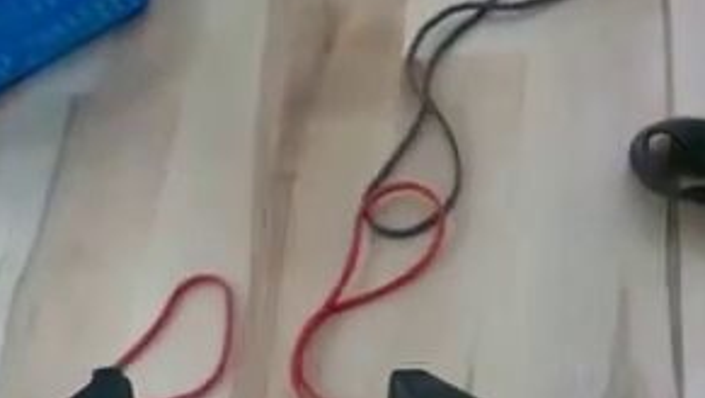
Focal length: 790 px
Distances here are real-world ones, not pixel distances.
spatial distance point (x=316, y=311) to point (x=572, y=61):
12.0 centimetres
point (x=587, y=124) distance from viewpoint:
27.4 centimetres
larger camera distance point (x=316, y=311) or point (x=56, y=15):
point (x=56, y=15)
point (x=454, y=336) depth:
25.0 centimetres
depth reading for point (x=178, y=396):
25.9 centimetres
depth at point (x=572, y=61):
28.7 centimetres
camera depth of point (x=480, y=222):
26.6 centimetres
